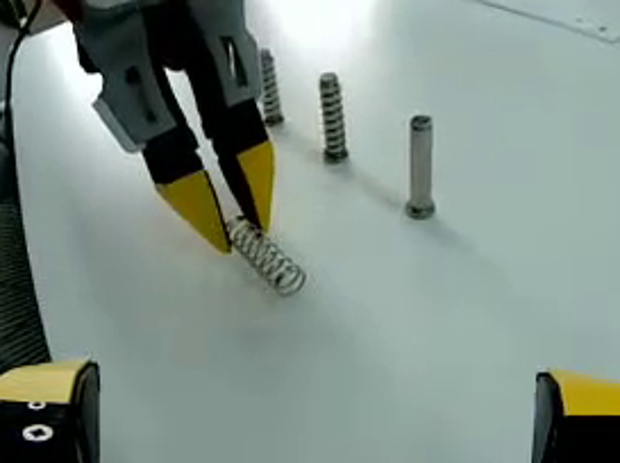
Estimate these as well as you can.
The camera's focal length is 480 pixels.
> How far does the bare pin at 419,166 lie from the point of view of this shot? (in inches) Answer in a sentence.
It's 9.6 inches away.
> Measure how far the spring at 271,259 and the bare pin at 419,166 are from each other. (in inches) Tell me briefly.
Straight line: 3.5 inches.
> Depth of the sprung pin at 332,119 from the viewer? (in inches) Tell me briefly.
About 11.5 inches from the camera.
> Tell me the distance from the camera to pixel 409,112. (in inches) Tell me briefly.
Depth: 13.8 inches.
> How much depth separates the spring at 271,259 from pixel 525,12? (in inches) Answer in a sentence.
The gap is 10.9 inches.
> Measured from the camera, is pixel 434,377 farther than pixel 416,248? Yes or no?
No.
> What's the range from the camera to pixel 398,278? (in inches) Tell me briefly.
9.2 inches from the camera.
